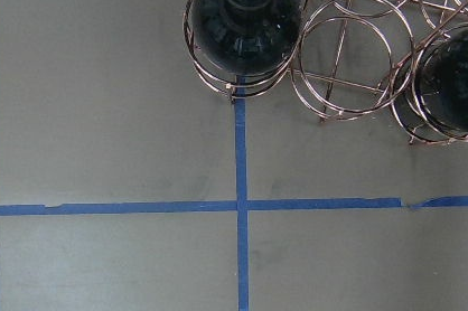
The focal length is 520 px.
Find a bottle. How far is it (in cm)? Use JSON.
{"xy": [247, 6], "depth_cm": 24.3}
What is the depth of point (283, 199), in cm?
49.7
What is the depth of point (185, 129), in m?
0.491
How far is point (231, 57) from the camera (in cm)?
32.9
